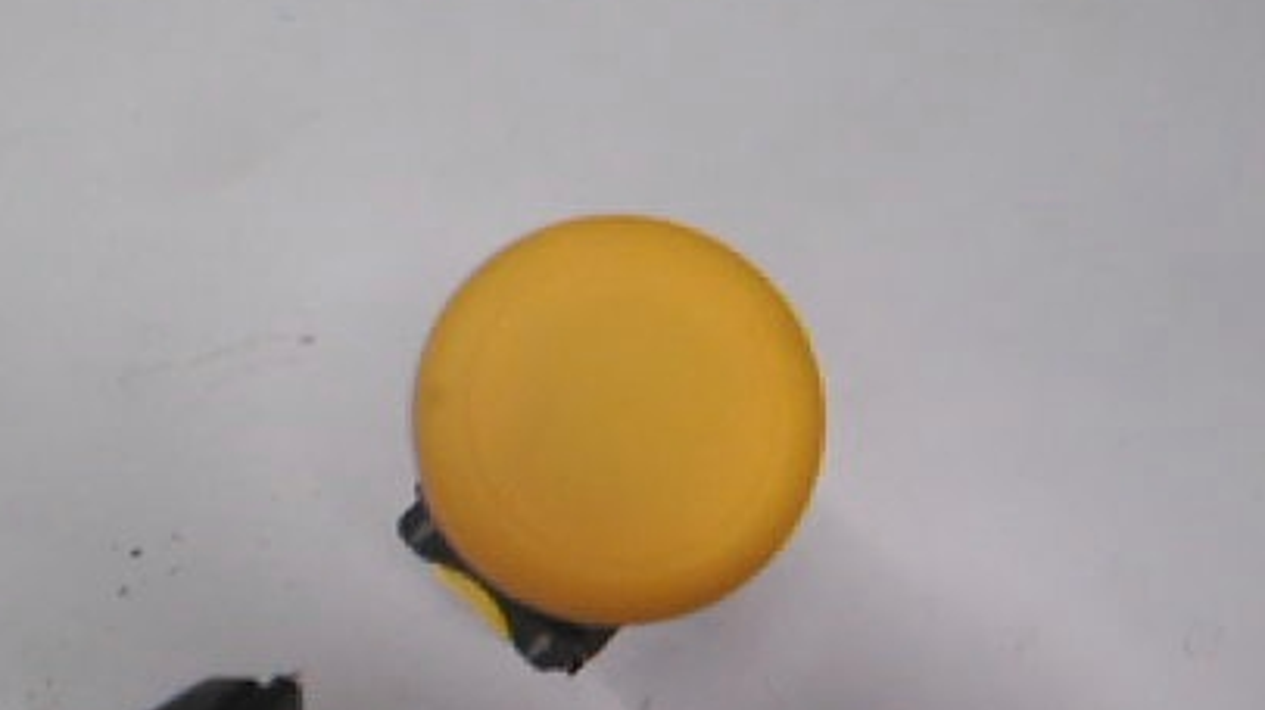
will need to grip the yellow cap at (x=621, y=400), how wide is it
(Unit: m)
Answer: Somewhere near 0.038 meters.
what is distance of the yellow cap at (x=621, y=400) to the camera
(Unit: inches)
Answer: Somewhere near 5.6 inches.
